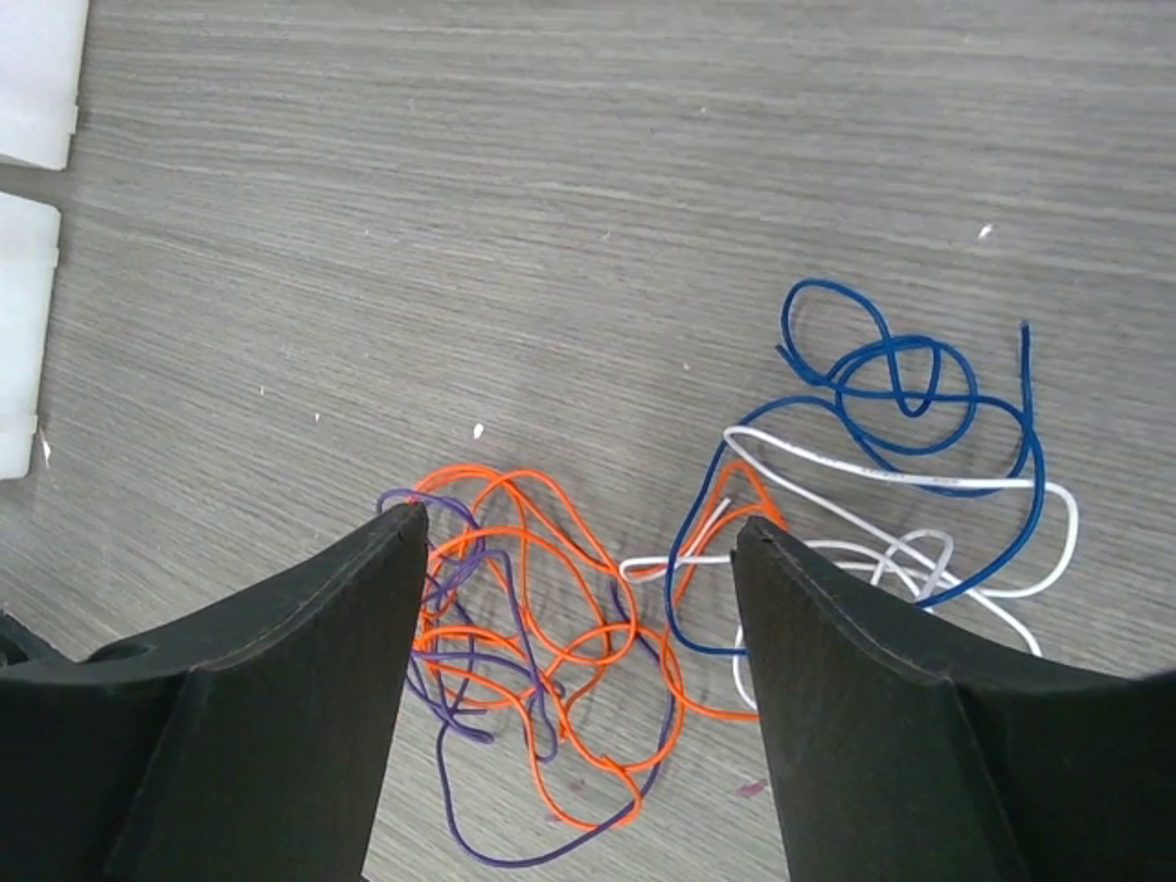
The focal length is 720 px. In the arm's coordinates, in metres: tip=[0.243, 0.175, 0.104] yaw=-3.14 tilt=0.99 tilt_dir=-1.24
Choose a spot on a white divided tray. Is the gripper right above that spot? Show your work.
White divided tray: pixel (30, 225)
Going straight down, the gripper lands at: (703, 507)
Offset right in the image ≈ -0.342 m
Offset up in the image ≈ 0.132 m
Image right, in the arm's axes = (cos(yaw), sin(yaw)) = (cos(-3.14), sin(-3.14)) = (-1.000, -0.002)
Image up, in the arm's axes = (-sin(yaw), cos(yaw)) = (0.002, -1.000)
Move = offset right * image right + offset up * image up = -0.342 * (-1.000, -0.002) + 0.132 * (0.002, -1.000) = (0.342, -0.131) m
Goal = tip + move = (0.243, 0.175) + (0.342, -0.131) = (0.585, 0.044) m
Distance to move = sqrt(0.342^2 + (-0.131)^2) = 0.366 m
Lined up (within 0.02 m)? 0.366 >= 0.02, so no
